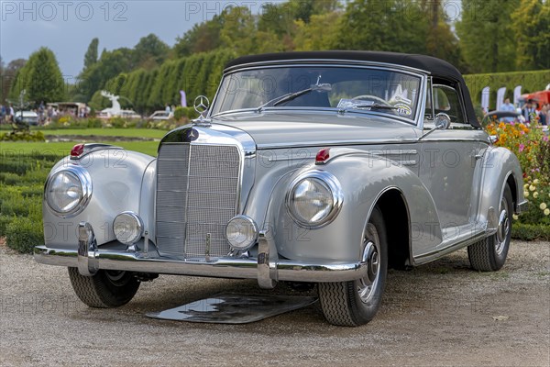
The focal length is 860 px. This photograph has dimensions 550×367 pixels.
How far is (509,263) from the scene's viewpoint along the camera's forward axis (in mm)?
8617

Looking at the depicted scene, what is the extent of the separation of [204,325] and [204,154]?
3.72 ft

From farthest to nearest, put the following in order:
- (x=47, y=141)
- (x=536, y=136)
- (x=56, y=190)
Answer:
(x=47, y=141) > (x=536, y=136) > (x=56, y=190)

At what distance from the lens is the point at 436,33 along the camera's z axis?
65938mm

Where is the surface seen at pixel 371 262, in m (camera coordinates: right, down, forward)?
(0.63, 0.52, 5.59)

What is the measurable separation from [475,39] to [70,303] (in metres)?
61.7

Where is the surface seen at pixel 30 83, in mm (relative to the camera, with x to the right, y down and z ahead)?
(-17951, -7308, 63156)

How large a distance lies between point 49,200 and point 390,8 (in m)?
58.4

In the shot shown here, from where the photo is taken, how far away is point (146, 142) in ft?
77.7

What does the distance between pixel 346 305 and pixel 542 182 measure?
639 centimetres

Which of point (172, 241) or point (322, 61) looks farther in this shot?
point (322, 61)

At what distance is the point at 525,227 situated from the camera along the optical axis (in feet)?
33.4

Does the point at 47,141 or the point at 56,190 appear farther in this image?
the point at 47,141

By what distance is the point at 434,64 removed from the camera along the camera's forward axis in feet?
24.0

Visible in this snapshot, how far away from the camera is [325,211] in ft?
16.8

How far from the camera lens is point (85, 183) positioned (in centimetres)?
579

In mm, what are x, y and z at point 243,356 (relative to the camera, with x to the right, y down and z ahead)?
(-179, 976, 4855)

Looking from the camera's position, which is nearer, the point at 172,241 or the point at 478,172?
the point at 172,241

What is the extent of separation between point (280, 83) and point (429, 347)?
269cm

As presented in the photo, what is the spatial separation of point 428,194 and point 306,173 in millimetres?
1405

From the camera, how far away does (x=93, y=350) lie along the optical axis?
16.3 feet

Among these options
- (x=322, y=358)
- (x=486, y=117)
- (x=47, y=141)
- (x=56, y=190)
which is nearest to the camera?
(x=322, y=358)

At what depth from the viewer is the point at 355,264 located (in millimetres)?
5109
